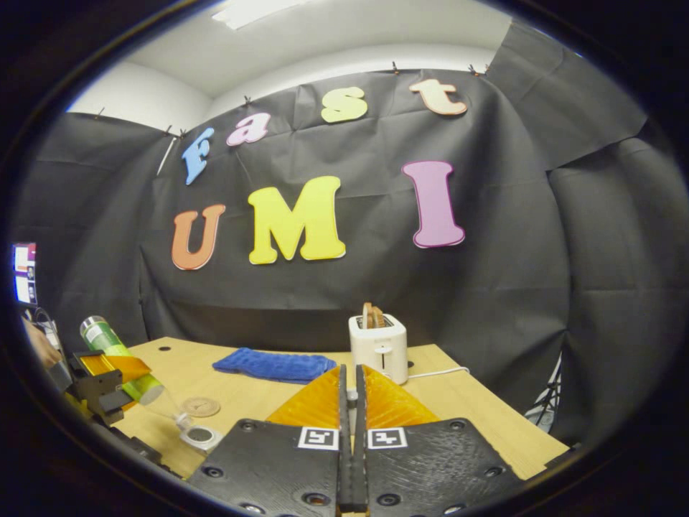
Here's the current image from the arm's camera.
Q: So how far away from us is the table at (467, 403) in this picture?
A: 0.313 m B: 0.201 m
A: A
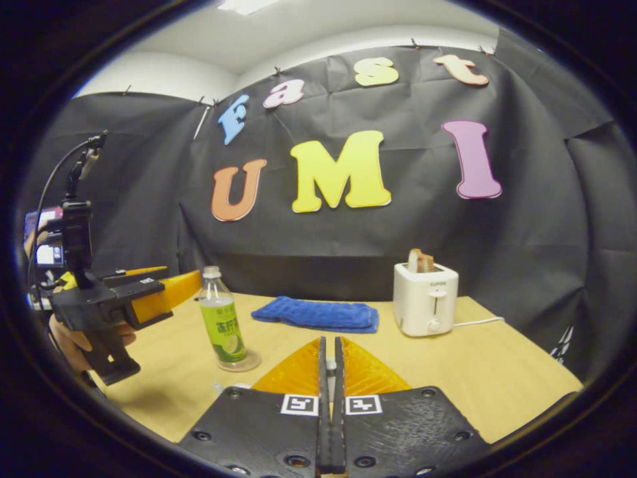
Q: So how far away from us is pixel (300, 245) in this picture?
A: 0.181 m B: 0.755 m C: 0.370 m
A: B
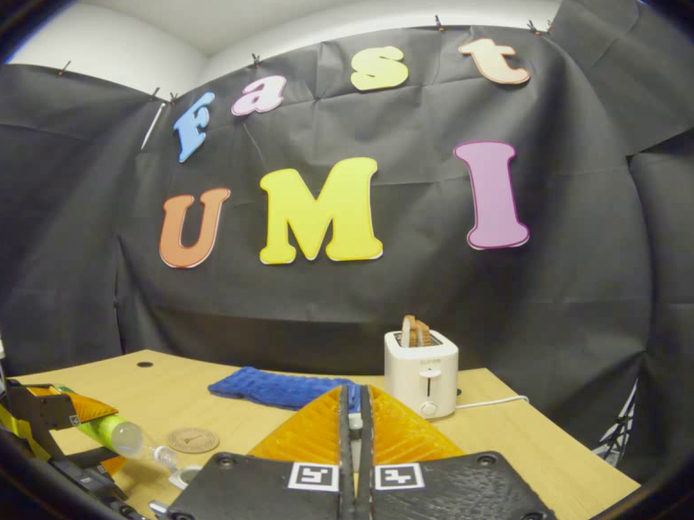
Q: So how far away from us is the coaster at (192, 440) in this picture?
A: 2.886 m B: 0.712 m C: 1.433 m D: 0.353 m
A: D
